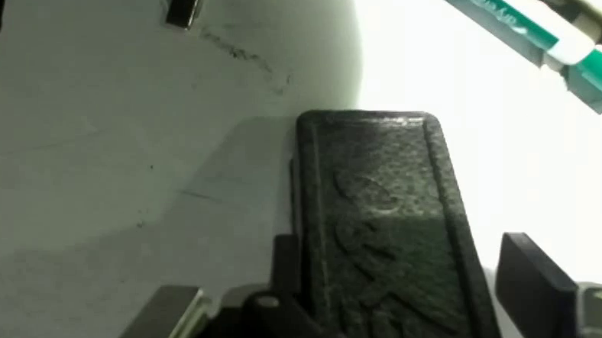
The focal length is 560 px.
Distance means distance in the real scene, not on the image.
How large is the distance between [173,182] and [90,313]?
2.58 inches

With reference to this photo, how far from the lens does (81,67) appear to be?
8.98 inches

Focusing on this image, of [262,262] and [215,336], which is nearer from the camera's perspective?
[215,336]

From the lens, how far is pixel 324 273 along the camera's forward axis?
0.155 m

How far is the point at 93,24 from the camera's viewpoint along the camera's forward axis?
0.227m

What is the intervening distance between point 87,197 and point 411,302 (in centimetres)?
14.4

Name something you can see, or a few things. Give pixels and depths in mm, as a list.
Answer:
- green marker (490, 1): 198 mm

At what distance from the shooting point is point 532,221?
0.213m

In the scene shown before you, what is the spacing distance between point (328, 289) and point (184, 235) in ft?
0.307

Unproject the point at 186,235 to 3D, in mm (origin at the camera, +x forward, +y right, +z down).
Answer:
(226, -47, 27)

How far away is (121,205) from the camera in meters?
0.228

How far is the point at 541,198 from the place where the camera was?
21.2 centimetres

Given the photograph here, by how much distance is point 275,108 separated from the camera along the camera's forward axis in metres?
0.221

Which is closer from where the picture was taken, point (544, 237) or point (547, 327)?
point (547, 327)

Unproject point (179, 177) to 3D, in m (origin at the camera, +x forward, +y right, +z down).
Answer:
(0.226, -0.049, 0.004)

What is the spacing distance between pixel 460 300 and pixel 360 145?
0.067 meters

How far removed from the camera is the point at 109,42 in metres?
0.226
